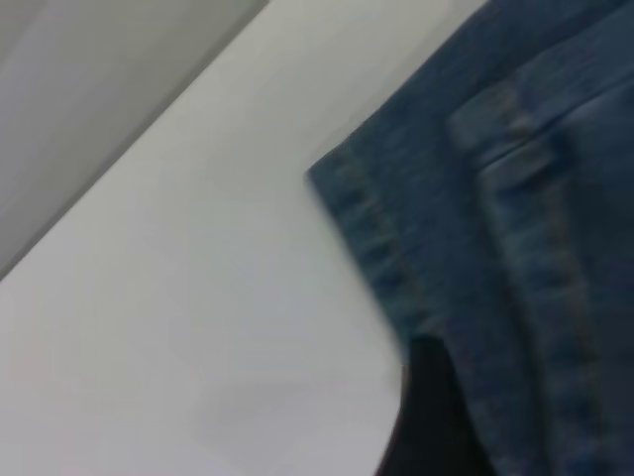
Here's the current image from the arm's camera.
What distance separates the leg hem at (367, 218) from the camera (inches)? I'd say 8.0 in.
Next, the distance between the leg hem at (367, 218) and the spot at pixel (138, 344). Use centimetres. Roughly 11.3 cm in a straight line.
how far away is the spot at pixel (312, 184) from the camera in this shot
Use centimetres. I'd estimate 21.3 cm.
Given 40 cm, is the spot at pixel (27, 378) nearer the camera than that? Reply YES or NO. YES
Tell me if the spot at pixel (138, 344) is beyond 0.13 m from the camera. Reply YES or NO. YES
